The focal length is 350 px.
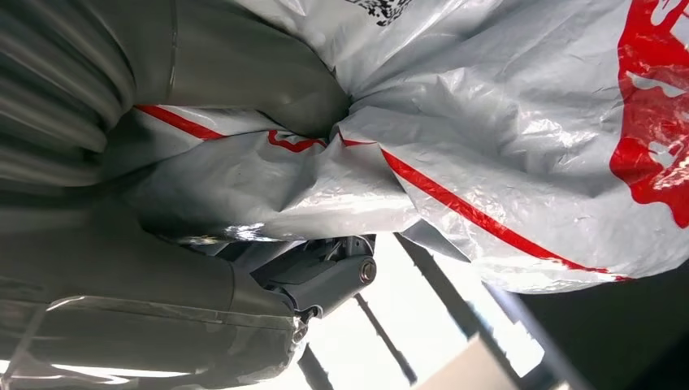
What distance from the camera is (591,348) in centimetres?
26.9

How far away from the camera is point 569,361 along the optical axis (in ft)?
0.88

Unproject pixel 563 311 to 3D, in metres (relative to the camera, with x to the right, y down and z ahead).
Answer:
(0.174, 0.089, 0.273)

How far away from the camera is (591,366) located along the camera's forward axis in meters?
0.27

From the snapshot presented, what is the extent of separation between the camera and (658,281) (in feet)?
0.91

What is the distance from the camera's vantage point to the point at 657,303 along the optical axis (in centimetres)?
27.4

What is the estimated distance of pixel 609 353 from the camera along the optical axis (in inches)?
10.54

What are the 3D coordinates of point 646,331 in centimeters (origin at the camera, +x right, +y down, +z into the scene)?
(23.6, 10.3, 27.0)

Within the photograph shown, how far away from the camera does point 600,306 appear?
0.27m

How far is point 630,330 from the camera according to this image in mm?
270

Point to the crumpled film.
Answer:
[455,122]

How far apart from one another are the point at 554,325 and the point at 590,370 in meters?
0.04
